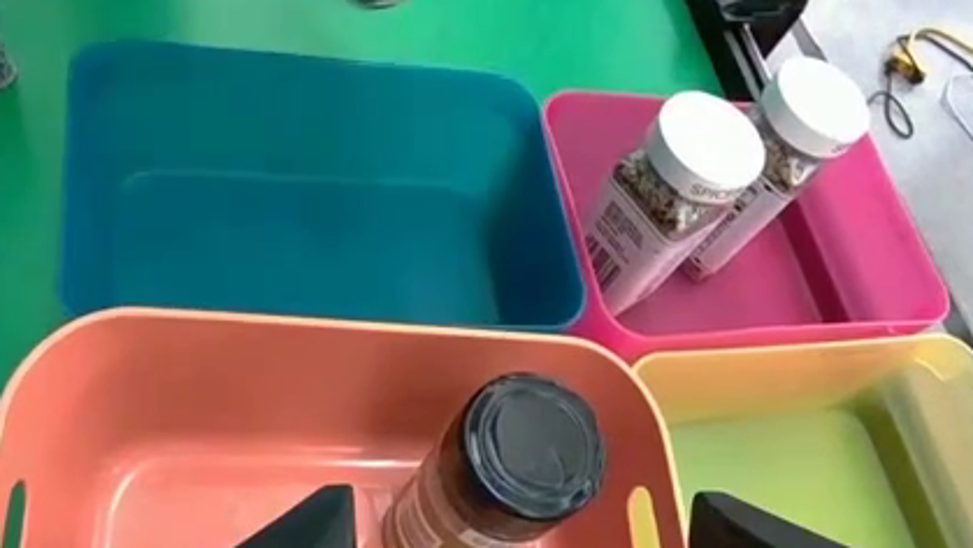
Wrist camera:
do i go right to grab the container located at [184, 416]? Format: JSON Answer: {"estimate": false}
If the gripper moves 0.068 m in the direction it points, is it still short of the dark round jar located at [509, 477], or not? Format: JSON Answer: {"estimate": true}
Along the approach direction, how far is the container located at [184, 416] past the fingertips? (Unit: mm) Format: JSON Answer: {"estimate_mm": 160}
